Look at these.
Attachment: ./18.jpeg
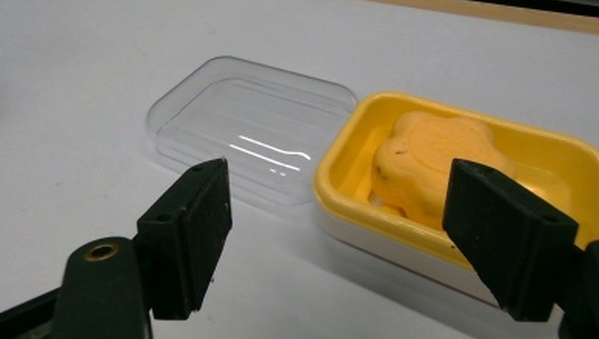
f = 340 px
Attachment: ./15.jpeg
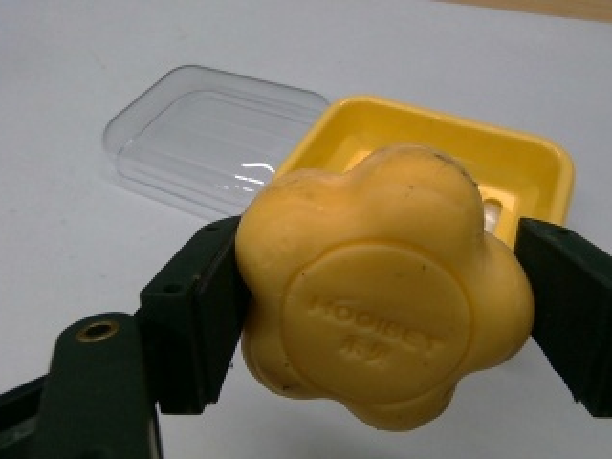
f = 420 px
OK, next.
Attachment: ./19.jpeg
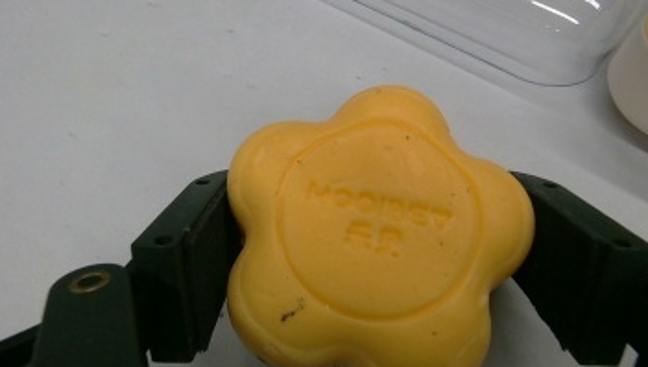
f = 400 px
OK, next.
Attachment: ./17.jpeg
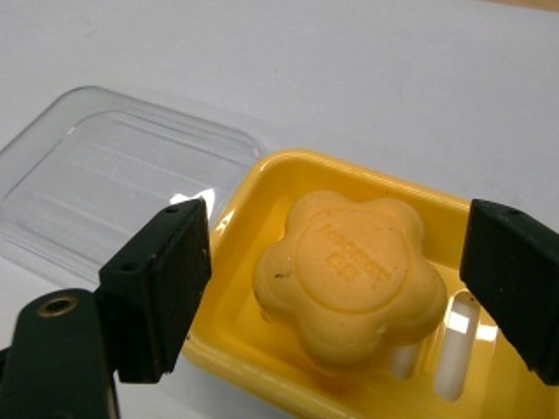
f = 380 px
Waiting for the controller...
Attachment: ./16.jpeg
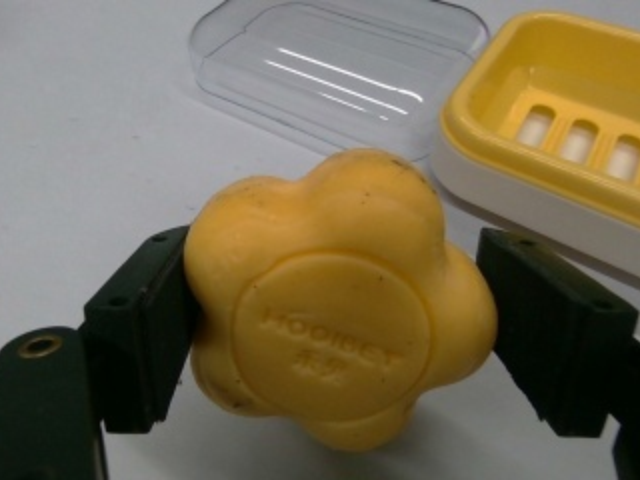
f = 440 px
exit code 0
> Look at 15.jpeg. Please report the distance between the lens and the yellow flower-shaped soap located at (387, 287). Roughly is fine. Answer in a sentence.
The camera is 7 centimetres from the yellow flower-shaped soap located at (387, 287).
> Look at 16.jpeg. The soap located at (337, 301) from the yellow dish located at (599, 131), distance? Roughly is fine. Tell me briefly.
16 centimetres
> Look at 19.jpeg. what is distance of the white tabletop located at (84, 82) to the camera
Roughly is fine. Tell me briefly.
I'd say 14 centimetres.
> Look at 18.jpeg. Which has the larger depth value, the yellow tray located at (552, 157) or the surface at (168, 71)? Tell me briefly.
The surface at (168, 71) is further.
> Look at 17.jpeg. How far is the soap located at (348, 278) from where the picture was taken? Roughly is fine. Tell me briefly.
Its depth is about 12 centimetres.
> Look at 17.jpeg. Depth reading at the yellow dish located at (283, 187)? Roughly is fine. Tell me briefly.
Close to 17 centimetres.
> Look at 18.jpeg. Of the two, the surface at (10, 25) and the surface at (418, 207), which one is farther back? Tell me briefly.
The surface at (10, 25) is the more distant one.
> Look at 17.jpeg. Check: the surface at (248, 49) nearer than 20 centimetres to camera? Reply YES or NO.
NO
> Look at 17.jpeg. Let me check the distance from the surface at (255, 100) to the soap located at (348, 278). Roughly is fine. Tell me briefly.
My estimate is 15 centimetres.
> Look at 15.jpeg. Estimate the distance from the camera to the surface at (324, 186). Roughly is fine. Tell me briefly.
Its depth is about 8 centimetres.
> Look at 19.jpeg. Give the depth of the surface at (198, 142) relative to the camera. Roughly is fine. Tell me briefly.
Around 13 centimetres.
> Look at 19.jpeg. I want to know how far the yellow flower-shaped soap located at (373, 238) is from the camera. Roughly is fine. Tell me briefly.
About 7 centimetres from the camera.
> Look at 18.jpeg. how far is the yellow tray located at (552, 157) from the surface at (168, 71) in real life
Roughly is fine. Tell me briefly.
That's roughly 29 centimetres.
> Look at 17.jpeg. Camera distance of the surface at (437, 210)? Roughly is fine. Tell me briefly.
The surface at (437, 210) sits about 14 centimetres away.
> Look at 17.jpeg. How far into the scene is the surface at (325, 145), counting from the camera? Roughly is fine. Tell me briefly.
Its depth is about 21 centimetres.
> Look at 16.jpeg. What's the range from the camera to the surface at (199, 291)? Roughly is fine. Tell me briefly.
Its depth is about 8 centimetres.
